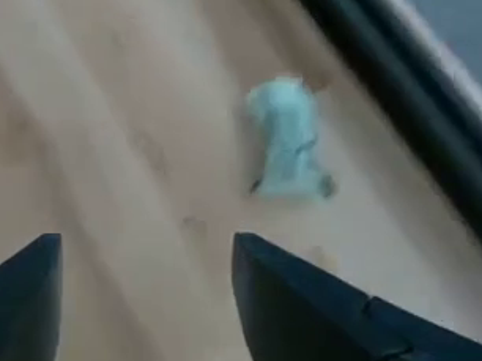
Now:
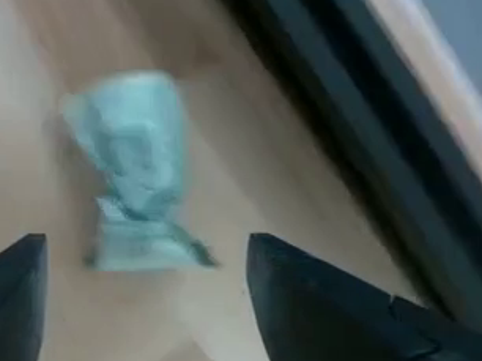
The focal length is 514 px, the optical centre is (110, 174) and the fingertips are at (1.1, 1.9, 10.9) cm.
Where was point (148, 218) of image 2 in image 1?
[296, 156]
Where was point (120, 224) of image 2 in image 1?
[280, 159]
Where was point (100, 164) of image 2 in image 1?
[266, 130]
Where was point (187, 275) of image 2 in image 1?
[314, 199]
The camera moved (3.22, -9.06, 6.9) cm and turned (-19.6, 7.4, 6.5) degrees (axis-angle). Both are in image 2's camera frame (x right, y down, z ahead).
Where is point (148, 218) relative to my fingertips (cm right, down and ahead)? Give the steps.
Same point in image 1: (296, 156)
Lens distortion: small
With the camera's turn undone = (296, 156) rotated by (19.6, -7.4, -6.5) degrees = (221, -44)
Parallax in y = -44 - 218 = -262 px
Pixels from centre = -44 - 174 = -218 px
Depth = (focal length × move down - pixels from centre × move ahead) / parallax = (514 × (-9.06) - (-218) × 6.9) / (-262) = (-4656.84 - (-1504.2)) / (-262) = -3152.64 / (-262) = 12.0 cm
Right of the camera = (x - centre x) × depth / focal length = (148 - 110) × 12.0 / 514 = 0.9 cm
Down from the camera = (y - centre y) × depth / focal length = (218 - 174) × 12.0 / 514 = 1.0 cm
From the fingertips = (right, down, depth) - fingertips = (0.9, 1.0, 12.0) - (1.1, 1.9, 10.9) = (-0.2, -0.9, 1.1) cm
Between the fingers? maybe
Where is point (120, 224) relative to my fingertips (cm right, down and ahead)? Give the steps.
Same point in image 1: (280, 159)
Lens distortion: small
With the camera's turn undone = (280, 159) rotated by (19.6, -7.4, -6.5) degrees = (205, -39)
Parallax in y = -39 - 224 = -263 px
Pixels from centre = -39 - 174 = -213 px
Depth = (focal length × move down - pixels from centre × move ahead) / parallax = (514 × (-9.06) - (-213) × 6.9) / (-263) = (-4656.84 - (-1469.7)) / (-263) = -3187.14 / (-263) = 12.1 cm
Right of the camera = (x - centre x) × depth / focal length = (120 - 110) × 12.1 / 514 = 0.2 cm
Down from the camera = (y - centre y) × depth / focal length = (224 - 174) × 12.1 / 514 = 1.2 cm
From the fingertips = (right, down, depth) - fingertips = (0.2, 1.2, 12.1) - (1.1, 1.9, 10.9) = (-0.9, -0.7, 1.2) cm
Between the fingers? maybe
